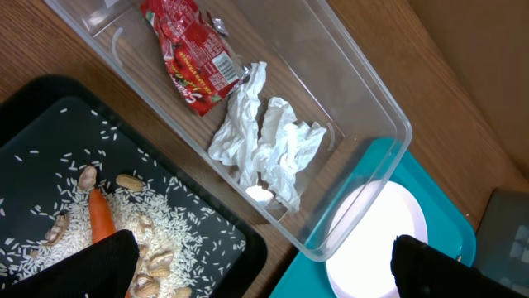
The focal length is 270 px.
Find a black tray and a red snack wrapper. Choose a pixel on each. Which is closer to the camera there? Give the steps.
Black tray: at (31, 118), depth ~ 24.3 cm
Red snack wrapper: at (199, 63), depth ~ 28.1 cm
Depths: 24.3 < 28.1
Closer: black tray
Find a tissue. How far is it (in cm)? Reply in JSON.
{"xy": [234, 144], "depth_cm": 29.7}
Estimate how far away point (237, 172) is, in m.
0.31
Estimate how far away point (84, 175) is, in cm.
25.5
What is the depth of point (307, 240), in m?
0.35
